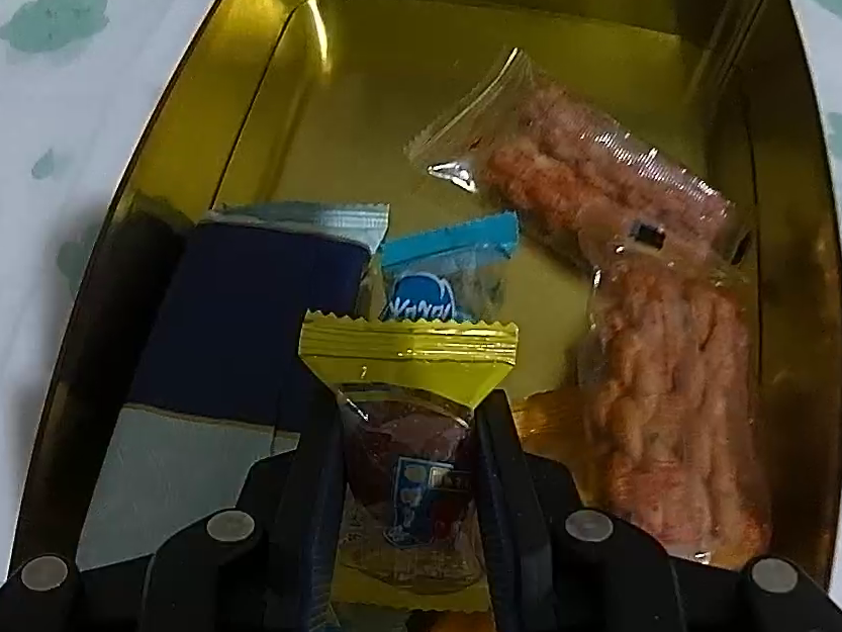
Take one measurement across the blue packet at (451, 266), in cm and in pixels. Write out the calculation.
Real size: about 3.4 cm
Edge pixels: (381, 266), (504, 266)
Size in the image = 504 - 381 = 123 px
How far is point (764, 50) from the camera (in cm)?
17.7
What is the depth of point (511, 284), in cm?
18.1
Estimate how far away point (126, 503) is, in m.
0.121
